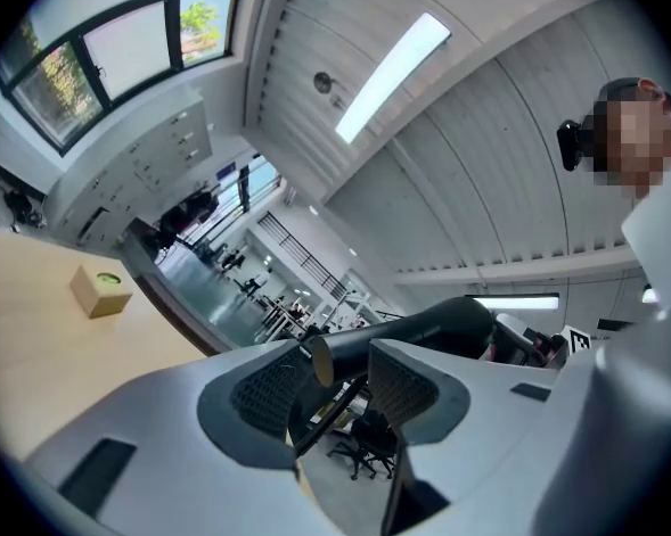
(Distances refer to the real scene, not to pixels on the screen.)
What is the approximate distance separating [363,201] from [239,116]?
236.1 centimetres

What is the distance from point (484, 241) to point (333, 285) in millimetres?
3597

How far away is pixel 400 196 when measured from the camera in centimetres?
185.1

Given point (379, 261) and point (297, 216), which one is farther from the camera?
point (297, 216)

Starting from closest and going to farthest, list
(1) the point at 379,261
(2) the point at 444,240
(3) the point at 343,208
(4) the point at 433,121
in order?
(4) the point at 433,121
(2) the point at 444,240
(3) the point at 343,208
(1) the point at 379,261

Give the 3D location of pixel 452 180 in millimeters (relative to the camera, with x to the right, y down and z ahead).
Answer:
(1109, -811, 1317)

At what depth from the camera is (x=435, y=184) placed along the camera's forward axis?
4.819 ft

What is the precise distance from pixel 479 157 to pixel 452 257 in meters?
1.320

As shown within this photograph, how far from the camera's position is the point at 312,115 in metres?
1.608

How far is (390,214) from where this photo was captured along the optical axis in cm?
217.0

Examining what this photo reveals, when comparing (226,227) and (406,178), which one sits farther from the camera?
(226,227)

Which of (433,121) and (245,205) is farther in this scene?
(245,205)

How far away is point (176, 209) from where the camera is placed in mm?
1834

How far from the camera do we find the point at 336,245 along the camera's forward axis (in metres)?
4.779

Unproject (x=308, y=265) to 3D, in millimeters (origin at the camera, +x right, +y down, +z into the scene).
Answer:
(-714, -57, 4454)

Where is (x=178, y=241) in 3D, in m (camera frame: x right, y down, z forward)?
(-3.809, -0.580, 3.267)

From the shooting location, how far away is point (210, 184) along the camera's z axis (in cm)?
262.8

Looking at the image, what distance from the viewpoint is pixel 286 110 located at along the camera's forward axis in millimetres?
1717

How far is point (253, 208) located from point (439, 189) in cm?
416.3

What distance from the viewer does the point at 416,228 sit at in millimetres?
2066

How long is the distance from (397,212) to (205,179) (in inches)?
129.23

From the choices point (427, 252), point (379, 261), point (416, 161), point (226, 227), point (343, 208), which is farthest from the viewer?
point (226, 227)

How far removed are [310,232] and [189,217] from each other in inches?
117.17
